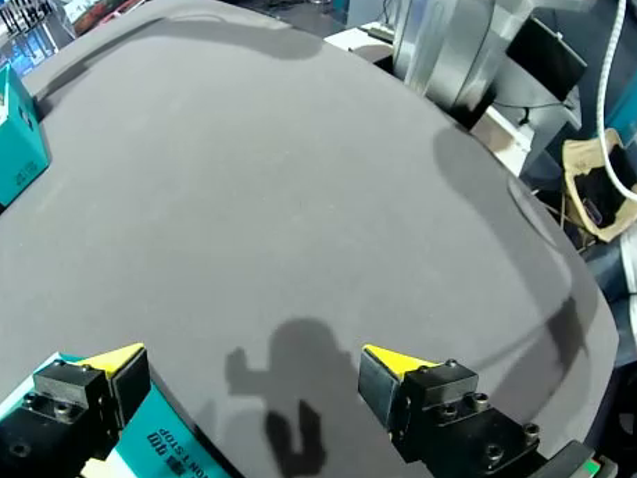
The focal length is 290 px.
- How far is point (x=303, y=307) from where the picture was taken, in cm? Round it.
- 31 centimeters
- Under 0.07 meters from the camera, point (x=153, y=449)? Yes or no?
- no
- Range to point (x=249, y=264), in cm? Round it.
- 32 centimeters
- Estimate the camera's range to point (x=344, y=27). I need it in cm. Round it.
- 203 centimeters
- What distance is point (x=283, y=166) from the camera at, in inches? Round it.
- 15 inches
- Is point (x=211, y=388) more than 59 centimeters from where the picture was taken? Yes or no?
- no
